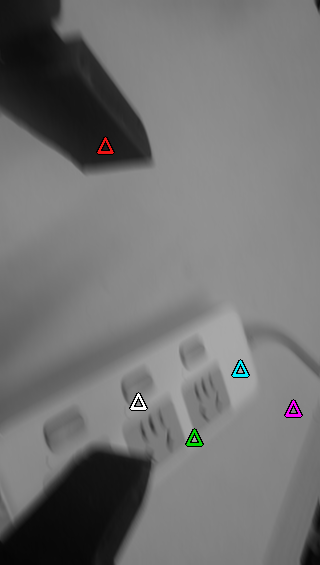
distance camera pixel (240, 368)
Roughly 8.1 inches from the viewpoint.
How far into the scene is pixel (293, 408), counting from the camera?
Depth: 11.0 inches.
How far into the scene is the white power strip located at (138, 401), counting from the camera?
Maybe 6.3 inches.
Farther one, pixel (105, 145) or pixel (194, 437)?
My answer is pixel (194, 437).
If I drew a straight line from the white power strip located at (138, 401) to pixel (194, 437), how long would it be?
Roughly 1.9 inches in a straight line.
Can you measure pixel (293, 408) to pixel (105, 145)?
~11.6 inches
